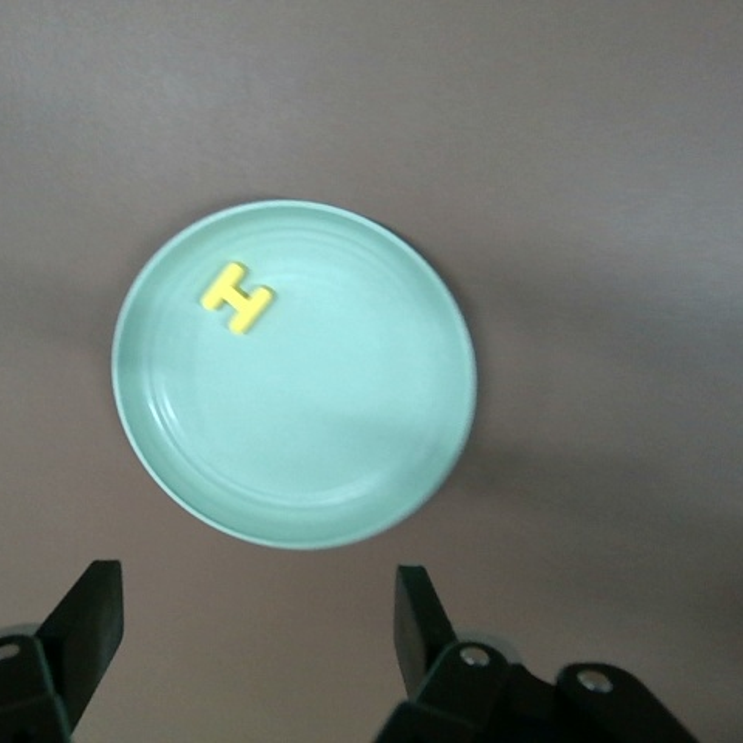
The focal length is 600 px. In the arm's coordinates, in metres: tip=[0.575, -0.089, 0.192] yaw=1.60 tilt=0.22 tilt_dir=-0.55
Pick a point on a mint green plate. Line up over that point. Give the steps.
Mint green plate: at (307, 429)
Spot straight below the gripper: (317, 395)
Gap right in the image ≈ -0.007 m
Gap up in the image ≈ -0.022 m
Image right, in the arm's axes = (cos(yaw), sin(yaw)) = (cos(1.60), sin(1.60)) = (-0.029, 1.000)
Image up, in the arm's axes = (-sin(yaw), cos(yaw)) = (-1.000, -0.029)
Move = gap right * image right + gap up * image up = -0.007 * (-0.029, 1.000) + (-0.022) * (-1.000, -0.029) = (0.022, -0.006) m
New position = tip + move = (0.575, -0.089) + (0.022, -0.006) = (0.597, -0.095) m
Distance to move = sqrt(0.022^2 + (-0.006)^2) = 0.023 m
Lined up before the move (within 0.02 m)? 0.023 >= 0.02, so no
